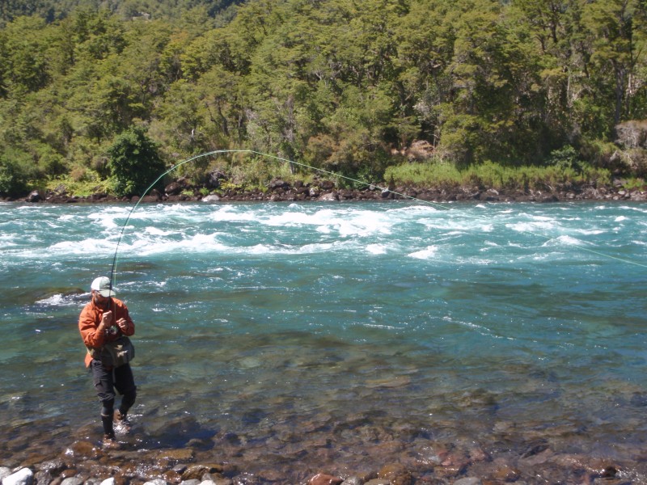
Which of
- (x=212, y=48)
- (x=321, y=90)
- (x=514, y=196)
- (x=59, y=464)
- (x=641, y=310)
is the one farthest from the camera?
(x=212, y=48)

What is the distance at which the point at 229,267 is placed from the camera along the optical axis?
14.7 metres

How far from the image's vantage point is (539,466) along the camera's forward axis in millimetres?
5391

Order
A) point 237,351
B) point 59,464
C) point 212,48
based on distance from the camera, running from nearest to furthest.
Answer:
point 59,464 → point 237,351 → point 212,48

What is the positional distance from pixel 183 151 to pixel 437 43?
17320mm

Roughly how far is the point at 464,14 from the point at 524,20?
261 inches

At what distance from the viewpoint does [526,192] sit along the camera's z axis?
3372 centimetres

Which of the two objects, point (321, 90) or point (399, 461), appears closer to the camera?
point (399, 461)

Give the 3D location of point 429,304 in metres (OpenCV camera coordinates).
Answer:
(1.84, 1.08, 10.93)

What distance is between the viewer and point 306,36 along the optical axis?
44.0 m

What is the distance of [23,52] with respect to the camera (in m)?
57.8

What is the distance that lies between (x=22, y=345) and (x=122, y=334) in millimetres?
3964

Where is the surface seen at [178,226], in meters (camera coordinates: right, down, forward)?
(-5.20, -0.56, 22.44)

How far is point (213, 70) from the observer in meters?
43.8

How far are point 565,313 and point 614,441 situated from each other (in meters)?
4.69

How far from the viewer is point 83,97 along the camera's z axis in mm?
45125

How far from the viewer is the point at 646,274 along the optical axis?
43.5 ft

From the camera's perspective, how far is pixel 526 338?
901 centimetres

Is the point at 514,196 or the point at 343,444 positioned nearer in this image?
the point at 343,444

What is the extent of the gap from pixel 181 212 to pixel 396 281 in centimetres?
1698

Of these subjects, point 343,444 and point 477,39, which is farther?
point 477,39

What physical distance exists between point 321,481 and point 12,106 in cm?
4791

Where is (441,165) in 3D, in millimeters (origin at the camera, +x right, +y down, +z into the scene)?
(7054, -4630, 37562)
